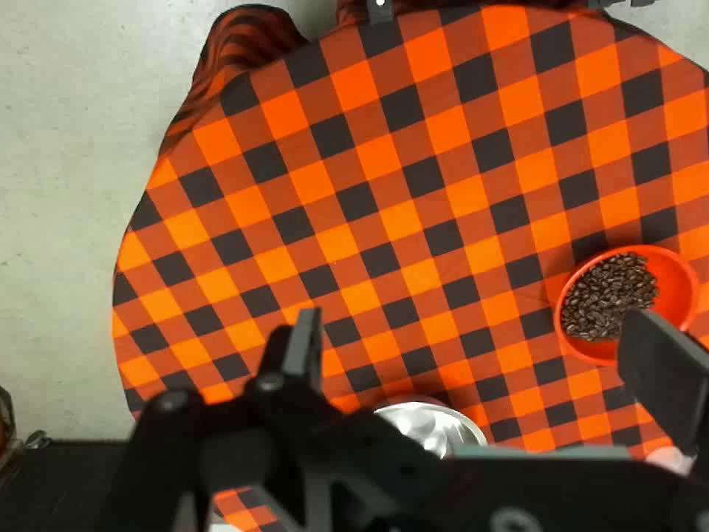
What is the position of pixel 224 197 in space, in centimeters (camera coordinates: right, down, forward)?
(-15.3, -8.1, 64.4)

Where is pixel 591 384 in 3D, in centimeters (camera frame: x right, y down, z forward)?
(33.3, 16.7, 75.6)

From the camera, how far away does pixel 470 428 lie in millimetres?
698

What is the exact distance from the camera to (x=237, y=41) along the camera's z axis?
2.361 feet

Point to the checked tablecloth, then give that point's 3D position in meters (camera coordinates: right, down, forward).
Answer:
(409,222), at (0.066, -0.053, 0.651)

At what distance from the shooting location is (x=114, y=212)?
1421 millimetres

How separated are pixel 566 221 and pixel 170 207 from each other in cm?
47.2

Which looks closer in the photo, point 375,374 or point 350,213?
point 350,213

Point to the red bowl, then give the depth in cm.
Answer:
[677,287], 65.4 cm

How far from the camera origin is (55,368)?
1697mm

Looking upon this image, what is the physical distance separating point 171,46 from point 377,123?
0.823 metres

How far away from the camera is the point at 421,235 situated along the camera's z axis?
658mm

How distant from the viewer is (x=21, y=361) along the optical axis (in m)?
1.683

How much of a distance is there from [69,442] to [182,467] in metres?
2.087

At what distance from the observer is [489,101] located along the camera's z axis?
58.5 centimetres

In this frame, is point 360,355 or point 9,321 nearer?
point 360,355

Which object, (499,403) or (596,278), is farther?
(499,403)

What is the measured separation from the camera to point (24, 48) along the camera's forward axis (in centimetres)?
123.1

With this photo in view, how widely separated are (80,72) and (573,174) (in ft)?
3.716
